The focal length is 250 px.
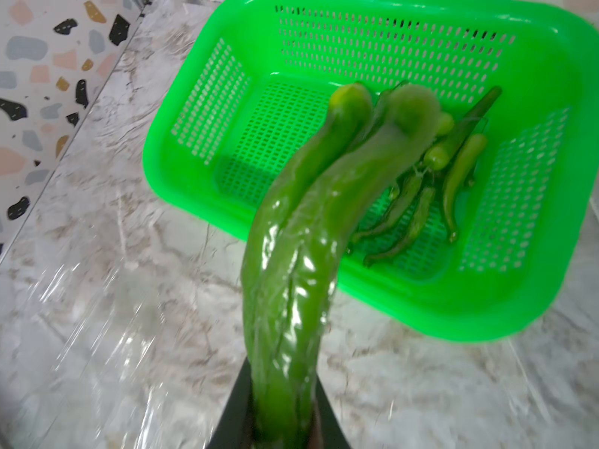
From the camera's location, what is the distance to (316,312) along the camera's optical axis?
6.5 centimetres

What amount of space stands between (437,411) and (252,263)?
0.28m

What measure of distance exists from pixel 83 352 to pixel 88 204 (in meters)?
0.21

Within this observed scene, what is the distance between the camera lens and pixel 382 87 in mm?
322

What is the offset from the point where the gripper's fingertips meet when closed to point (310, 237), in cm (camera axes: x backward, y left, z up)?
(3.1, -1.0, 4.7)

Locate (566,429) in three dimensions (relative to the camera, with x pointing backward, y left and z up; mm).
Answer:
(-234, -224, -161)

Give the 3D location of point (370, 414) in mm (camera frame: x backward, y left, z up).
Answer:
(-258, -69, -176)

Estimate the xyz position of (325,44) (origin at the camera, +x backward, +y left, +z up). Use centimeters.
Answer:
(-30.9, -3.0, 20.4)

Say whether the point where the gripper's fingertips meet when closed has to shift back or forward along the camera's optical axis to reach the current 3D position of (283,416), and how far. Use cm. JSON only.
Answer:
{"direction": "back", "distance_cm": 3.1}

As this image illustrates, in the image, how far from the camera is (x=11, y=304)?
36.9 centimetres

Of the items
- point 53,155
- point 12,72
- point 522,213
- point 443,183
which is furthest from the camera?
point 53,155

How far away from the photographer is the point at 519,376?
248mm

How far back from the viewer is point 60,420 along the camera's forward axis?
1.018 feet

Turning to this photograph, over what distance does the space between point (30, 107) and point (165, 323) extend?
1.533ft

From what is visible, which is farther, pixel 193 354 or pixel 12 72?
pixel 12 72

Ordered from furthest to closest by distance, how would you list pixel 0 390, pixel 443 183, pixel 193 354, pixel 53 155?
pixel 53 155 > pixel 0 390 > pixel 193 354 > pixel 443 183

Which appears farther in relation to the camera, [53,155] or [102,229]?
[53,155]

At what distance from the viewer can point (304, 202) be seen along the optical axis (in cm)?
6.8

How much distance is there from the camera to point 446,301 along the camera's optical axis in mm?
216

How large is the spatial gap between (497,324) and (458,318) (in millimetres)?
23

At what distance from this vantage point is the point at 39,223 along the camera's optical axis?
15.61 inches

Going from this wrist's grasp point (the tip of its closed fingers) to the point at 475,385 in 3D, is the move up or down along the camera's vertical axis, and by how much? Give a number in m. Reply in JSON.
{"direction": "down", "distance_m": 0.089}

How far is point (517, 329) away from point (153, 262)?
1.263ft

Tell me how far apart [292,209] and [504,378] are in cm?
29.3

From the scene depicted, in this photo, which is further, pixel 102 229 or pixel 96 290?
pixel 102 229

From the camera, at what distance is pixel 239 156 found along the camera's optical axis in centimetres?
34.7

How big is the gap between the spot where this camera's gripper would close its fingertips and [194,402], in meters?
0.27
